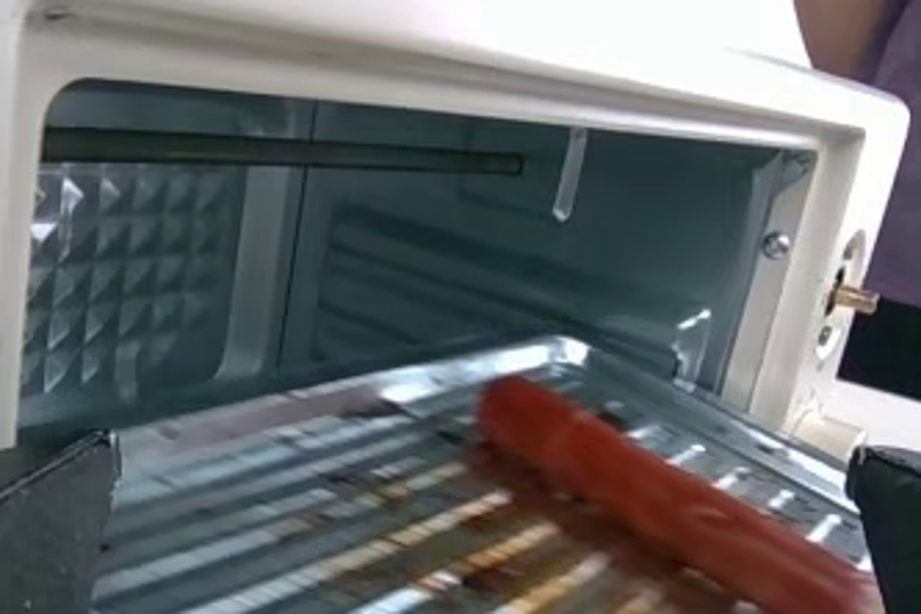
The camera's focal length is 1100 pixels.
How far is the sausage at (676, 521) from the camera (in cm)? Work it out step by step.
Physical span ≈ 1.9 cm
Edges: (661, 547), (702, 478)
Span in pixels = √((702 − 661)² + (547 − 478)²) = 80 px
Distance = focal length × physical span / span in pixels = 1100 × 1.9 / 80 = 26.1 cm
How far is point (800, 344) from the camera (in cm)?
35.4
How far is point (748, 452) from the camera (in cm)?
31.6
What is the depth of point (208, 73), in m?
0.126
